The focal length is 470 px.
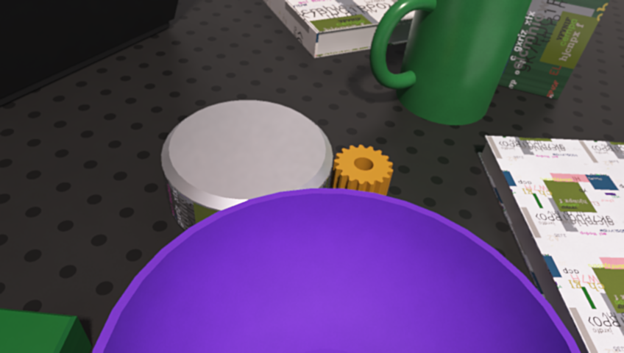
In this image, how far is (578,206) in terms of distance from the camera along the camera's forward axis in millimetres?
251

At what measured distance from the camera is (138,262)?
220mm

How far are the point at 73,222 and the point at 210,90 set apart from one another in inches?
5.26

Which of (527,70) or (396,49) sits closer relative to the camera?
(527,70)

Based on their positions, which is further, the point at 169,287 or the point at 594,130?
the point at 594,130

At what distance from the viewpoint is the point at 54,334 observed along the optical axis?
0.17 metres

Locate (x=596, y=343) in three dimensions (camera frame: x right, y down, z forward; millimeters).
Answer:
(116, 68, 192)

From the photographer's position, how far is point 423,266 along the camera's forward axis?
0.639 ft

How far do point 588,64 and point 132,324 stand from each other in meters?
0.41

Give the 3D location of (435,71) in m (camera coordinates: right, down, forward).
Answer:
(0.079, -0.067, 0.300)

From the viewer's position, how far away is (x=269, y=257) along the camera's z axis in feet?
0.64

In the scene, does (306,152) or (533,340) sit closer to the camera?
(533,340)

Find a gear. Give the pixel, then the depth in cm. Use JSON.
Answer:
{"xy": [360, 178], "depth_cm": 24.7}

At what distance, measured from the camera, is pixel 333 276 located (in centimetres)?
20.3

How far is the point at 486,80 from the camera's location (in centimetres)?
30.1

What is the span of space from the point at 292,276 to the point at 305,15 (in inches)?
9.75

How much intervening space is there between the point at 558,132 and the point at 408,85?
11.2 centimetres

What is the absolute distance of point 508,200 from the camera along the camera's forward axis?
262 mm
